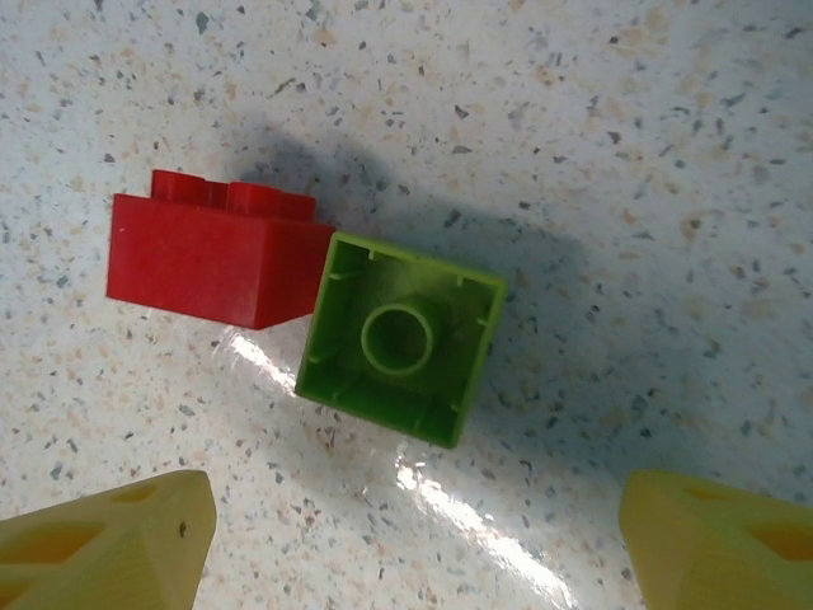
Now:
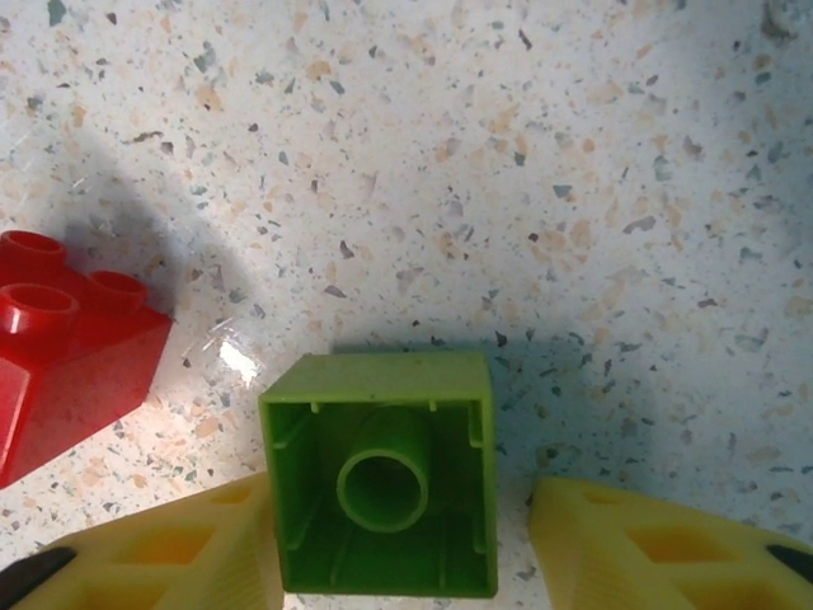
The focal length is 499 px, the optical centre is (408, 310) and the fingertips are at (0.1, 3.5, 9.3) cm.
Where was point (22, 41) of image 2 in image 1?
[183, 54]
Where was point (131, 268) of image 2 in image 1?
[294, 192]
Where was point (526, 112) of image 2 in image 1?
out of view
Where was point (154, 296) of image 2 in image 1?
[317, 210]
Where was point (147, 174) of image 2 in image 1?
[291, 114]
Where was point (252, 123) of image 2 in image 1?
[360, 43]
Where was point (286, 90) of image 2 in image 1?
[380, 7]
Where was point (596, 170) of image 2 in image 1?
out of view
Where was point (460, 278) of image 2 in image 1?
[562, 98]
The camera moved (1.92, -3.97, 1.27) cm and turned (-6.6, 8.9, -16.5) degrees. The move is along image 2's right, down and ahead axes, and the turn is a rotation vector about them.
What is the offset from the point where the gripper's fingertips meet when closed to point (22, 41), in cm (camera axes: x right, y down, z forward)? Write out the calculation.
In image 1: (183, 54)
Lens distortion: small
Corrected for the turn = (183, 54) rotated by (6.6, -8.9, 16.5) degrees = (168, -124)
Parallax in y = -124 − 41 = -165 px
Pixels from centre = -124 − 310 = -434 px
Depth = (focal length × move down − pixels from centre × move ahead) ÷ parallax = (499 × (-3.97) − (-434) × 1.27) ÷ (-165) = (-1981.03 − (-551.18)) ÷ (-165) = -1429.85 ÷ (-165) = 8.7 cm
Right of the camera = (x − centre x) × depth ÷ focal length = (22 − 408) × 8.7 ÷ 499 = -6.7 cm
Down from the camera = (y − centre y) × depth ÷ focal length = (41 − 310) × 8.7 ÷ 499 = -4.7 cm
From the fingertips = (right, down, depth) − fingertips = (-6.7, -4.7, 8.7) − (0.1, 3.5, 9.3) = (-6.8, -8.2, -0.6) cm
Between the fingers? no
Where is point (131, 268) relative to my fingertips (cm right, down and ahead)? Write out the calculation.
In image 1: (294, 192)
Lens distortion: small
Corrected for the turn = (294, 192) rotated by (6.6, -8.9, 16.5) degrees = (255, 81)
Parallax in y = 81 − 268 = -187 px
Pixels from centre = 81 − 310 = -229 px
Depth = (focal length × move down − pixels from centre × move ahead) ÷ parallax = (499 × (-3.97) − (-229) × 1.27) ÷ (-187) = (-1981.03 − (-290.83)) ÷ (-187) = -1690.2 ÷ (-187) = 9.0 cm
Right of the camera = (x − centre x) × depth ÷ focal length = (131 − 408) × 9.0 ÷ 499 = -5.0 cm
Down from the camera = (y − centre y) × depth ÷ focal length = (268 − 310) × 9.0 ÷ 499 = -0.8 cm
From the fingertips = (right, down, depth) − fingertips = (-5.0, -0.8, 9.0) − (0.1, 3.5, 9.3) = (-5.1, -4.3, -0.3) cm
Between the fingers? no
